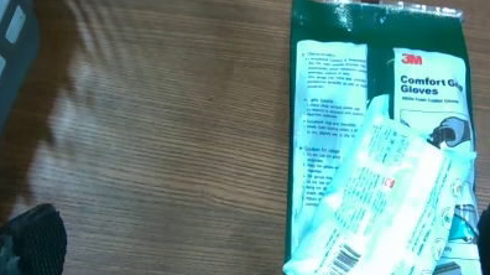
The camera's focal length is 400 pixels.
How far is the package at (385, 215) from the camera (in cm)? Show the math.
True size ≈ 7.3 cm
Edges: (329, 186), (444, 246)
Size in pixels = √((444 − 329)² + (246 − 186)²) = 130 px
Depth = focal length × true size / size in pixels = 400 × 7.3 / 130 = 22.5 cm
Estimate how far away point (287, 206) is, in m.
0.263
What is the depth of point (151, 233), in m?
0.251
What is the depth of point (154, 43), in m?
0.292
